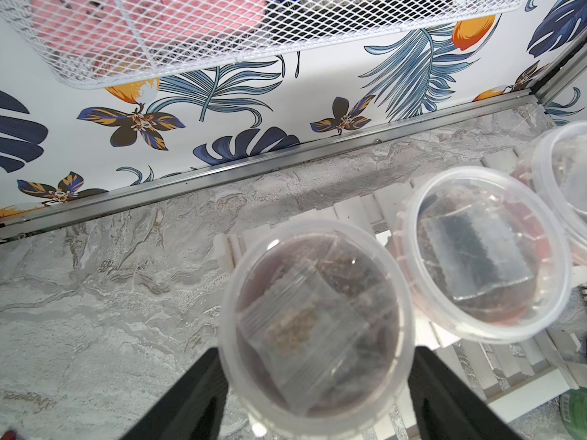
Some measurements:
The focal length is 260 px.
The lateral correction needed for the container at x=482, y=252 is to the right.
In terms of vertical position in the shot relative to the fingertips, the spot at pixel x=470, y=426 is further down.
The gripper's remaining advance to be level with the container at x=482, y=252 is 0.03 m.
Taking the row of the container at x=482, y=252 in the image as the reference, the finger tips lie below it.
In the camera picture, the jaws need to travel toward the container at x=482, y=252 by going up.
